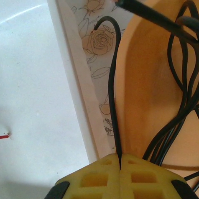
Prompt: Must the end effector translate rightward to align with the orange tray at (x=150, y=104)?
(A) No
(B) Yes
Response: B

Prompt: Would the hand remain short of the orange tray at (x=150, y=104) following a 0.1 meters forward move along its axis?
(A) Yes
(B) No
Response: B

